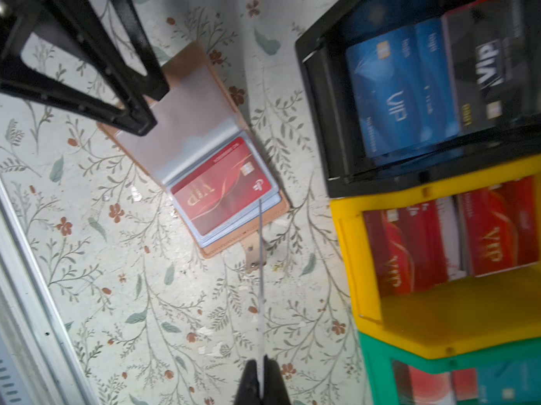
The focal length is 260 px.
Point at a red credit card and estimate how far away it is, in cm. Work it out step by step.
Position in the image: (228, 181)
Edge pixels: (185, 213), (257, 161)
Size in pixels = sqrt((257 - 185)^2 + (213 - 161)^2) = 89 px
Physical size: about 8.6 cm
Distance from the camera = focal length * physical size / size in pixels = 260 * 8.6 / 89 = 25.1 cm
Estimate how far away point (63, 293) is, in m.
0.31
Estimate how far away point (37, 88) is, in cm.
12.1
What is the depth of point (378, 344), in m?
0.23
